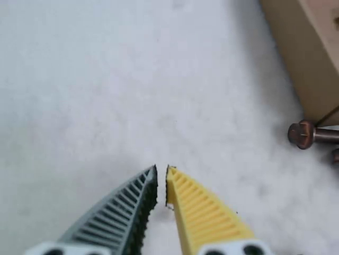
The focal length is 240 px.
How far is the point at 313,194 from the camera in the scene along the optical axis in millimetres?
160

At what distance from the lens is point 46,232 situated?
0.148 metres

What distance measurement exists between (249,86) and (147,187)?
124 millimetres

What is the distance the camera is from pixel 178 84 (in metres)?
0.192

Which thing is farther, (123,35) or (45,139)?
(123,35)

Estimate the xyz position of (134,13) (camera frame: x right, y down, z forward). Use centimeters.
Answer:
(-3.3, -10.6, 22.2)

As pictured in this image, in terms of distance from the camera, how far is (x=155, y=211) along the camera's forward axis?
15.4 centimetres

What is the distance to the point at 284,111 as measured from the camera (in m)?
0.184

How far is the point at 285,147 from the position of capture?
173 mm

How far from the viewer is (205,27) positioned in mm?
217

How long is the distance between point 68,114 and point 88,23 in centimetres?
9.2

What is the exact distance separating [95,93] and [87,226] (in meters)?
0.120

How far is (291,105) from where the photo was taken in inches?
7.33

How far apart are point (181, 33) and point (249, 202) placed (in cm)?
15.0

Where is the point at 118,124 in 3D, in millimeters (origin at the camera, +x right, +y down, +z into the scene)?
(-38, -3, 178)

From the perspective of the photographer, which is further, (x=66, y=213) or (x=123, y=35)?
(x=123, y=35)

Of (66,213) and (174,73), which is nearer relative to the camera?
(66,213)

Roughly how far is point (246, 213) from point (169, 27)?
0.165 meters

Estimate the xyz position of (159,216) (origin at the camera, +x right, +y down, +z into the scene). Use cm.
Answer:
(-0.7, 5.6, 15.3)

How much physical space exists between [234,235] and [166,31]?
0.588 ft

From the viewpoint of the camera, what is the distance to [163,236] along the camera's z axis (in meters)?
0.149
